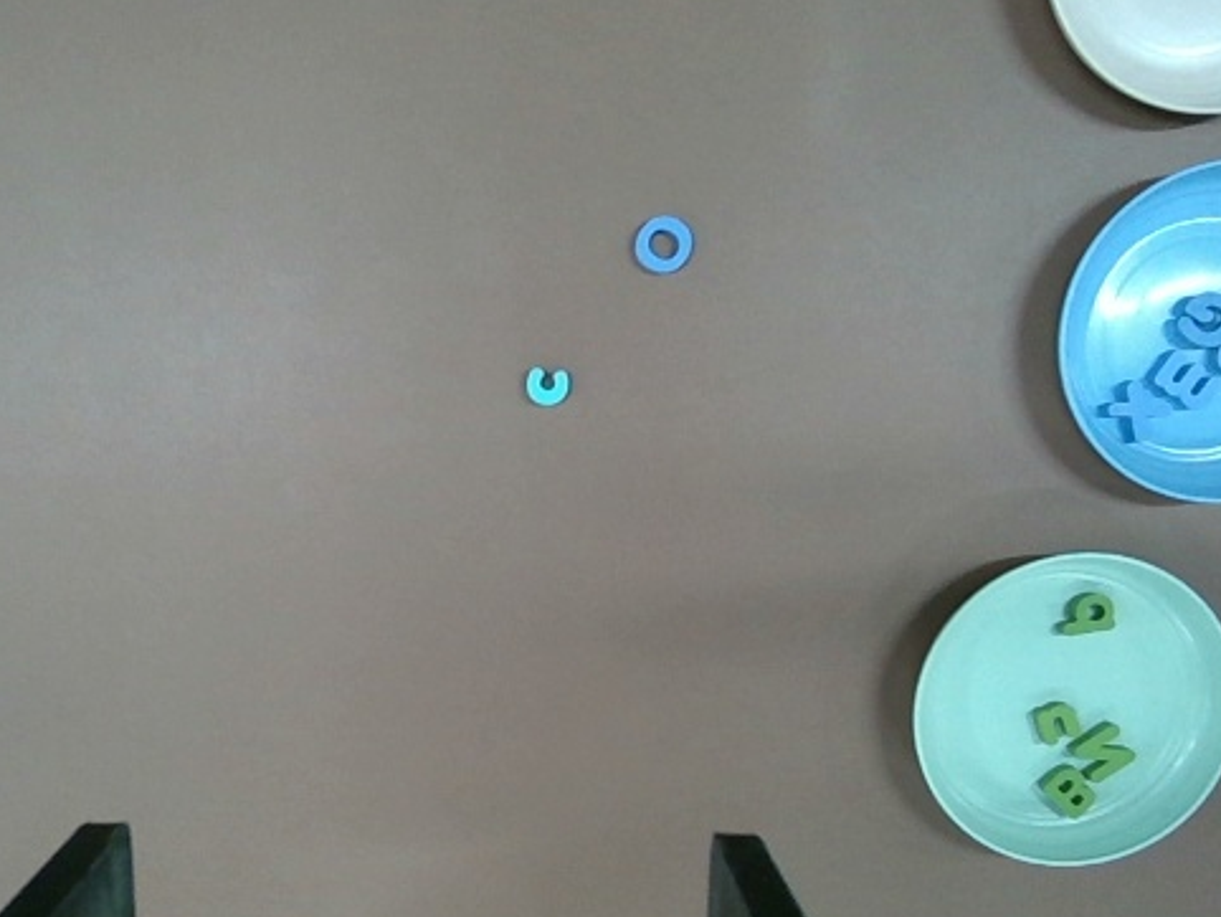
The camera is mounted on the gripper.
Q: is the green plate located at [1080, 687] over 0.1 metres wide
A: yes
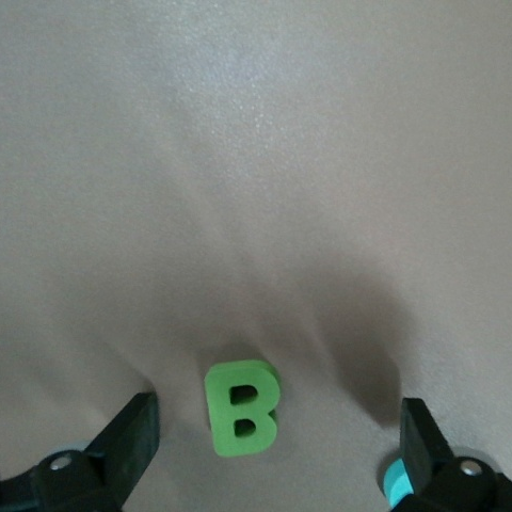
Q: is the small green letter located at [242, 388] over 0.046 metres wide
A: no
